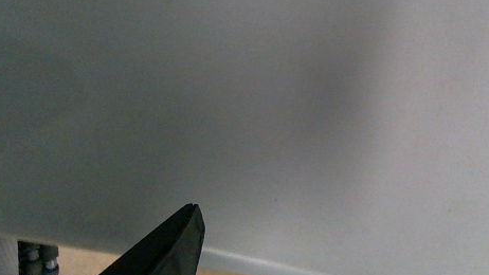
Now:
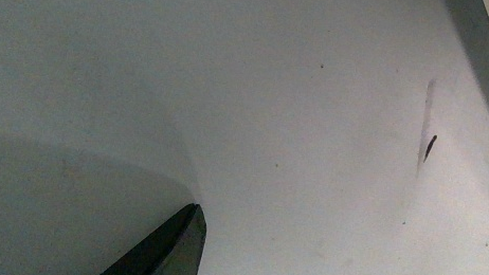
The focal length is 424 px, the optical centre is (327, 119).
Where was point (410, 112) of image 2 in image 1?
out of view
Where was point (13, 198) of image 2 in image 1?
out of view
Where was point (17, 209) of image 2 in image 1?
out of view
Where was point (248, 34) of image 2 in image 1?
out of view
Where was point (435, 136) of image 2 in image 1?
out of view
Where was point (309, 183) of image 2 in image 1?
out of view
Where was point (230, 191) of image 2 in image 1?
out of view
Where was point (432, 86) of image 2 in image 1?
out of view
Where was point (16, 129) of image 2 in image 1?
out of view
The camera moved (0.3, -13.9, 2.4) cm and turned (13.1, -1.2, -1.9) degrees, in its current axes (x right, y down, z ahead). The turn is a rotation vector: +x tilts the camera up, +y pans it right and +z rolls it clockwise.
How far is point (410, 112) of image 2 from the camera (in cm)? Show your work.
Match in image 1: out of view, so can't triangulate
Depth ≈ 16.9 cm
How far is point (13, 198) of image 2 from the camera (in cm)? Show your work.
Match in image 1: out of view, so can't triangulate
Depth ≈ 7.4 cm
